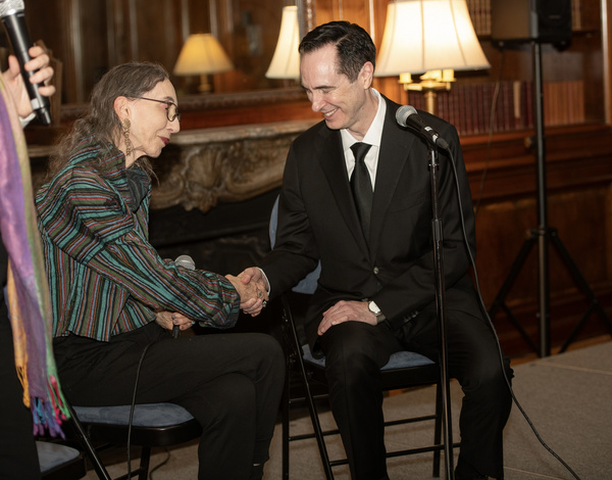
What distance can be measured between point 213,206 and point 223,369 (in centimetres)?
178

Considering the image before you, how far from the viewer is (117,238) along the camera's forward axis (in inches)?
78.7

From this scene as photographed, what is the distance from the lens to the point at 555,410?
3301 millimetres

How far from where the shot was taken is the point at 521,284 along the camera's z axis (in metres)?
4.60

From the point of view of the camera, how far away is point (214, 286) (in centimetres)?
214

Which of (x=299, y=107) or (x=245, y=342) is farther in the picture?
(x=299, y=107)

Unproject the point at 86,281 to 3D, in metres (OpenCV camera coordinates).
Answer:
(-0.55, 0.10, 2.02)

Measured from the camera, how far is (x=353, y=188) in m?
2.54

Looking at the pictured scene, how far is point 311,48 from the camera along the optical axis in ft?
8.07

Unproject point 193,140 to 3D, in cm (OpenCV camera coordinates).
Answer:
(-48, -42, 346)

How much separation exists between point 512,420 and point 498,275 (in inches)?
57.1

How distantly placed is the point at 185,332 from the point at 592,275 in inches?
99.1

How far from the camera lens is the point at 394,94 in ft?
12.7

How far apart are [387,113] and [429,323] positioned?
0.67 metres

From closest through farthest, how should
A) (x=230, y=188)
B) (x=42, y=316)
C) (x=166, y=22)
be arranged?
(x=42, y=316) → (x=230, y=188) → (x=166, y=22)

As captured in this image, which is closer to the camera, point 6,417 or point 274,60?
point 6,417

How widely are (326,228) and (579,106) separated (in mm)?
2983

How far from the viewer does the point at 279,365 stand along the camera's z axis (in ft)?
7.02

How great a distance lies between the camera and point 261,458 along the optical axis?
212 centimetres

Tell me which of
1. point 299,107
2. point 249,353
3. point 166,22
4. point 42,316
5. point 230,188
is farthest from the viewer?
point 166,22

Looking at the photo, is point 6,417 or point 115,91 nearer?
point 6,417

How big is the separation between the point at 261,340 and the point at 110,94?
0.77m

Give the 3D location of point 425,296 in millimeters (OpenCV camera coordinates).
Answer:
(353, 167, 2389)
